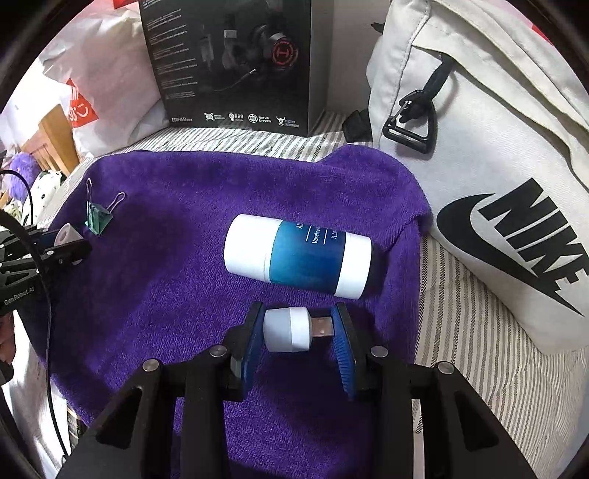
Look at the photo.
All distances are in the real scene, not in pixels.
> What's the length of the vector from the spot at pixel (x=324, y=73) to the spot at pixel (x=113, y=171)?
0.263 meters
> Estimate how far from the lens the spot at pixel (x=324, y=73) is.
0.204 meters
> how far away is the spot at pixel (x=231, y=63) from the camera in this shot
0.165 meters
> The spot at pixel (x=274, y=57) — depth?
0.154 meters
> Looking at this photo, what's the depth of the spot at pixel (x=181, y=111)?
0.230 meters
